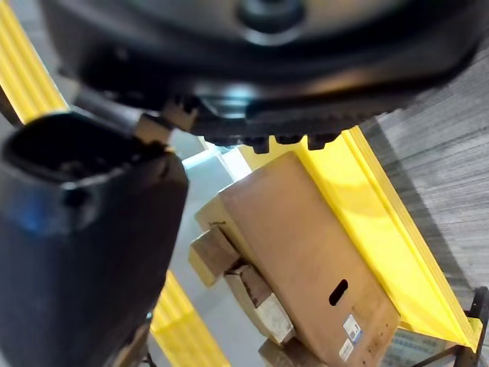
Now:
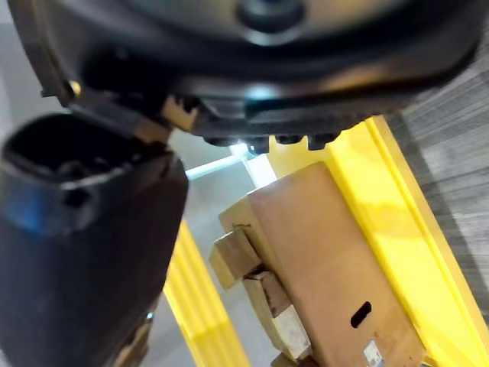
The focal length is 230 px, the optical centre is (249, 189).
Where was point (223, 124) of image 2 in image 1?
on the gripper
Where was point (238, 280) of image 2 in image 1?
[219, 276]
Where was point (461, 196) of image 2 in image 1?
[423, 171]
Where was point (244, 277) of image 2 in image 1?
[225, 272]
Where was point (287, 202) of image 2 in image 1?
[260, 196]
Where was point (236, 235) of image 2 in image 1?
[213, 233]
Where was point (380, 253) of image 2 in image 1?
[353, 233]
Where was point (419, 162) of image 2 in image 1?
[383, 143]
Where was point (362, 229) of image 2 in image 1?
[334, 212]
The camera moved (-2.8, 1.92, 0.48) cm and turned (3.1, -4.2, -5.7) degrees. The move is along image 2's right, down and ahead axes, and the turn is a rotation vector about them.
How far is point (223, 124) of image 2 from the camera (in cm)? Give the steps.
Match in image 1: it moves with the camera, so can't triangulate
Depth by eye ≈ 7.4 cm
